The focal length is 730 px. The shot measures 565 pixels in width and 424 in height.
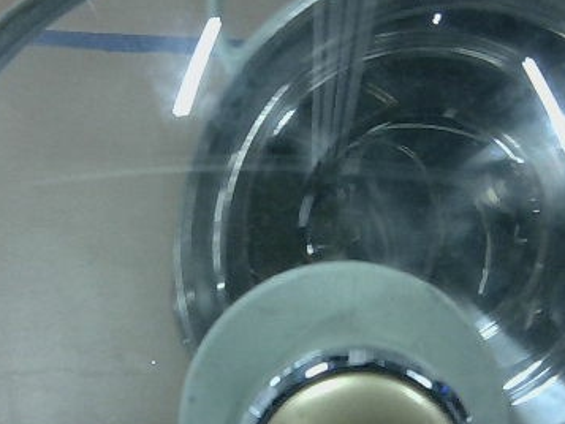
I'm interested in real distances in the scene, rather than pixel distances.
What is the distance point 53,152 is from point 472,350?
1.045ft

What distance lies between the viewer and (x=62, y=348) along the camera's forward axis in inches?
17.27

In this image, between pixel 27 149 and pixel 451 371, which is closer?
pixel 451 371

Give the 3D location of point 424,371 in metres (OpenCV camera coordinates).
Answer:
(0.026, 0.029, 0.131)

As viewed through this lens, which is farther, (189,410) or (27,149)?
(27,149)

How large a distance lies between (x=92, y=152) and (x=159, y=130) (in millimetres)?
45

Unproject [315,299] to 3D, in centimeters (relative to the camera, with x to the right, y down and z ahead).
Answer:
(0.7, 1.8, 15.3)

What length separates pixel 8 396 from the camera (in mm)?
439

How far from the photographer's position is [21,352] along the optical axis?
0.437 m

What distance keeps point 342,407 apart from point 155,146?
29.5 centimetres

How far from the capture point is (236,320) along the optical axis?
154 mm

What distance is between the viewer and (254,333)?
15.3 centimetres

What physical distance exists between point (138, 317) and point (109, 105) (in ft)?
0.413

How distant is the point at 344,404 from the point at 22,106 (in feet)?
1.102

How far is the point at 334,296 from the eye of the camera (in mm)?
153

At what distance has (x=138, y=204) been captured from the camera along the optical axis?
16.56 inches

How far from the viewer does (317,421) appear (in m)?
0.128

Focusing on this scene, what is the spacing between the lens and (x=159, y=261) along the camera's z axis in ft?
1.403

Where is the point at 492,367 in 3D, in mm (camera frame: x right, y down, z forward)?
(46, 34, 157)

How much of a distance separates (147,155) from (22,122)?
73 mm
